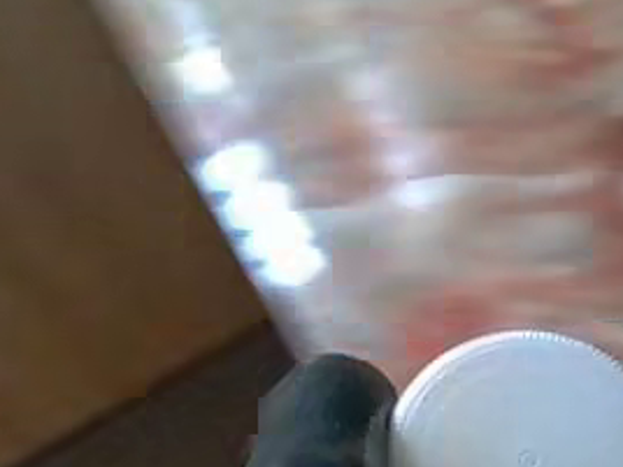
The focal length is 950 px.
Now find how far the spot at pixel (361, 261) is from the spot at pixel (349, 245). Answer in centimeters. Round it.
1

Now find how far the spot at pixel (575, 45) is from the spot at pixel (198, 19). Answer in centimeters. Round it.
21

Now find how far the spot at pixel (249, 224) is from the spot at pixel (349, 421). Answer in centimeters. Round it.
32

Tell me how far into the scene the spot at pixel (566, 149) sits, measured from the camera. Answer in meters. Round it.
0.37

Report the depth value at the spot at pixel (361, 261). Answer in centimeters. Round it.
36

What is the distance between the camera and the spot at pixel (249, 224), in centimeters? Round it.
40

